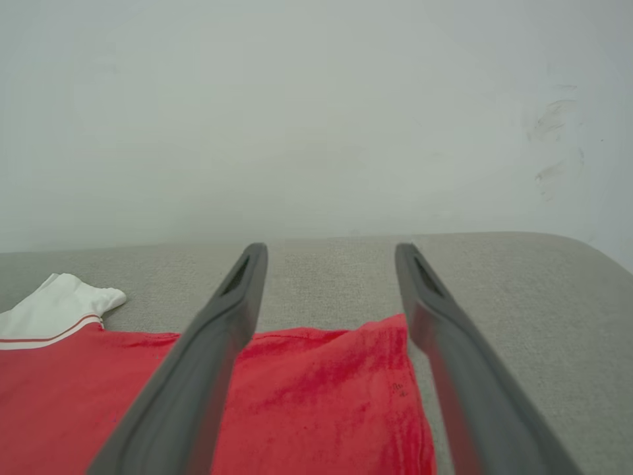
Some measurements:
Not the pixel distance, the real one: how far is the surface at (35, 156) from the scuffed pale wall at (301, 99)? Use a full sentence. The straight-line distance between the surface at (35, 156) and the scuffed pale wall at (301, 99) is 22.0 in.
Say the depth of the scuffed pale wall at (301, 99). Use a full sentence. Measured from the camera, the scuffed pale wall at (301, 99) is 21.5 in away.
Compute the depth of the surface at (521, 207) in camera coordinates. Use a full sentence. The estimated depth of the surface at (521, 207) from the camera is 23.4 in.
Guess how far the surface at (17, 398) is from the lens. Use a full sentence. The scene depth at the surface at (17, 398) is 10.0 in.
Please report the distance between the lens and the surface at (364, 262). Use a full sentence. From where the picture was taken, the surface at (364, 262) is about 15.2 in away.
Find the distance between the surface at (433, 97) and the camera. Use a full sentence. Seen from the camera, the surface at (433, 97) lies at a depth of 20.6 in.
